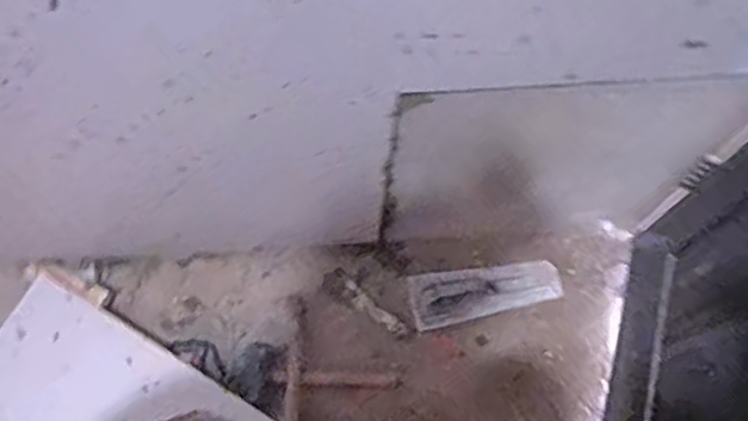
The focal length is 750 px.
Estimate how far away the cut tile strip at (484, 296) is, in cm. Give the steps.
Edge pixels: (409, 304), (562, 282)
Physical size ~ 31.0 cm
Apparent size = sqrt((562 - 409)**2 + (304 - 282)**2) = 155 px
Depth = focal length * physical size / apparent size = 750 * 31.0 / 155 = 150.0 cm
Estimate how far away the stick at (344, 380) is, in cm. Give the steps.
Edge pixels: (301, 379), (400, 381)
Physical size ~ 19.0 cm
Apparent size = sqrt((400 - 301)**2 + (381 - 379)**2) = 99 px
Depth = focal length * physical size / apparent size = 750 * 19.0 / 99 = 143.9 cm
